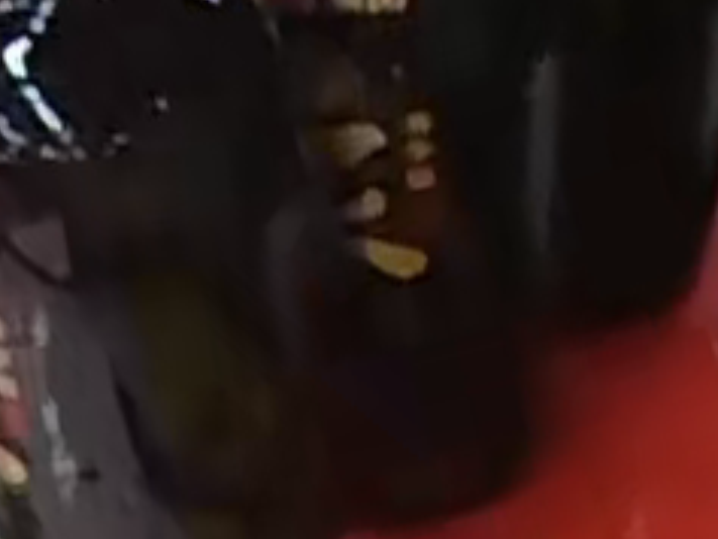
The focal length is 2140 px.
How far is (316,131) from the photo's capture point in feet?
1.502

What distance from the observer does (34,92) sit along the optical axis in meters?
0.397

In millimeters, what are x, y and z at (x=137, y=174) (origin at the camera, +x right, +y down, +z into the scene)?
(-44, -19, 420)

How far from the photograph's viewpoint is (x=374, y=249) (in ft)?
1.568

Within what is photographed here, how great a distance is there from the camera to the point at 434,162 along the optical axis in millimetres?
475

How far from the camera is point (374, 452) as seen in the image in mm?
528

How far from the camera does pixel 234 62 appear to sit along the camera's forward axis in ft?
1.426

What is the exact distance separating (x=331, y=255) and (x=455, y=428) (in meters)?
0.075

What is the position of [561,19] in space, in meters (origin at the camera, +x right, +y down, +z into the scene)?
(0.056, -0.069, 0.588)

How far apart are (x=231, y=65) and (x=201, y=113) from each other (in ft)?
0.066

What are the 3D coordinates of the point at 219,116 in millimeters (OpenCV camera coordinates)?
(-28, -31, 430)

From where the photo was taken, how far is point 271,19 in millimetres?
442

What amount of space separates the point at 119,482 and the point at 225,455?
81mm

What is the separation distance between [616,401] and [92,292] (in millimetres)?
168

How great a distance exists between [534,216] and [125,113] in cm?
25.2

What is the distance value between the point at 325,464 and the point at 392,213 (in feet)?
0.243

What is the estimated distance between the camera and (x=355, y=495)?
525mm

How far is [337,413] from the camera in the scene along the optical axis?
523 millimetres
